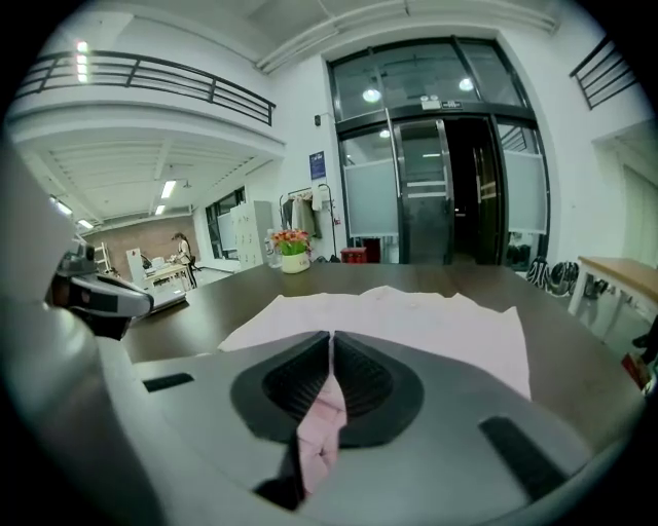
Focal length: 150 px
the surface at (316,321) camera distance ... 29cm
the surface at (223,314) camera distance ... 34cm
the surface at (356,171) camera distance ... 247cm
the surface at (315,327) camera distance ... 27cm
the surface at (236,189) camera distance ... 390cm
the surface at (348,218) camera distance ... 276cm
